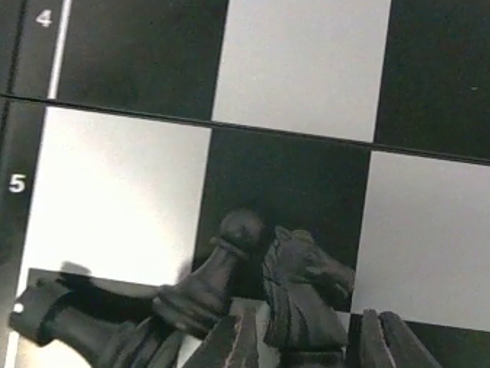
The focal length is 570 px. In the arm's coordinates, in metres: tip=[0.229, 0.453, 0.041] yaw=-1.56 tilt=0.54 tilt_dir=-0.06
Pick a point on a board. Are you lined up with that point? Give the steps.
Board: at (450, 34)
Going straight down, the gripper lands at: (309, 337)
Error right in the image ≈ 0.029 m
Error up in the image ≈ 0.056 m
Image right, in the arm's axes = (cos(yaw), sin(yaw)) = (cos(-1.56), sin(-1.56)) = (0.011, -1.000)
Image up, in the arm's axes = (-sin(yaw), cos(yaw)) = (1.000, 0.011)
Move = error right × image right + error up × image up = 0.029 × (0.011, -1.000) + 0.056 × (1.000, 0.011) = (0.056, -0.028) m
Target = tip + move = (0.229, 0.453) + (0.056, -0.028) = (0.285, 0.425) m
Length of the move = √(0.056² + (-0.028)²) = 0.063 m
Lined up (within 0.02 m)? 0.063 ≥ 0.02, so no
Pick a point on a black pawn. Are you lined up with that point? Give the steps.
Black pawn: at (191, 304)
Going straight down, the gripper lands at: (309, 337)
Error right in the image ≈ -0.020 m
Error up in the image ≈ 0.006 m
Image right, in the arm's axes = (cos(yaw), sin(yaw)) = (cos(-1.56), sin(-1.56)) = (0.011, -1.000)
Image up, in the arm's axes = (-sin(yaw), cos(yaw)) = (1.000, 0.011)
Move = error right × image right + error up × image up = -0.020 × (0.011, -1.000) + 0.006 × (1.000, 0.011) = (0.006, 0.020) m
Target = tip + move = (0.229, 0.453) + (0.006, 0.020) = (0.235, 0.473) m
Length of the move = √(0.006² + 0.020²) = 0.021 m
Lined up (within 0.02 m)? 0.021 ≥ 0.02, so no
